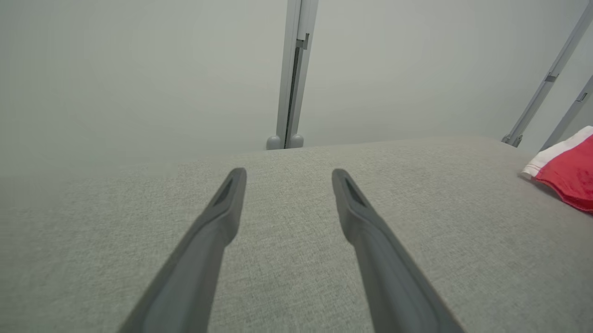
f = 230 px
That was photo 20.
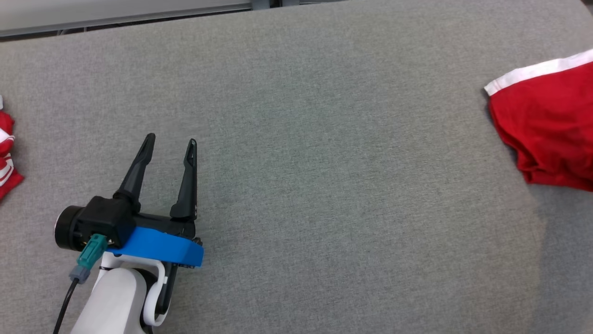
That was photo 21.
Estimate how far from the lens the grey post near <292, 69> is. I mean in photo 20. It's roughly 53.8 cm from the lens.
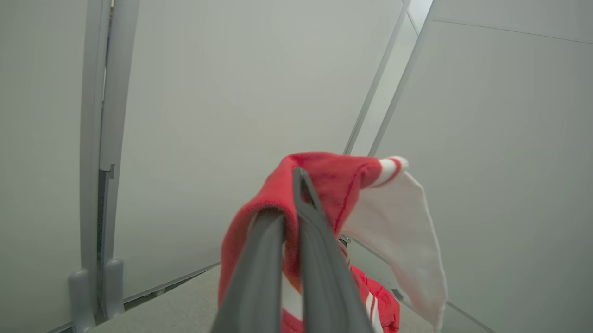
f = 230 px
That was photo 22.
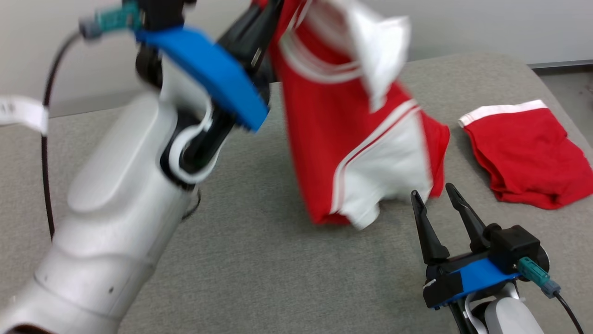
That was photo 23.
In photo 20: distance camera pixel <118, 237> Depth: 17.1 cm.
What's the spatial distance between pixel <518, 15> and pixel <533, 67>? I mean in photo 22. 16.5 cm
